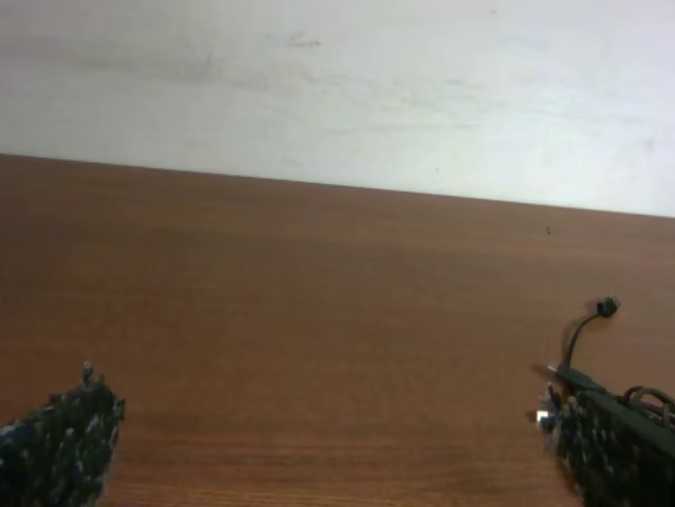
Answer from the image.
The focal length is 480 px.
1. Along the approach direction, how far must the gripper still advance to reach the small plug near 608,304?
About 29.7 centimetres.
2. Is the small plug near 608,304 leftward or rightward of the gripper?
Right for the small plug near 608,304.
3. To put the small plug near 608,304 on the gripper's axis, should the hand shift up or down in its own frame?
It's down in the gripper's frame.
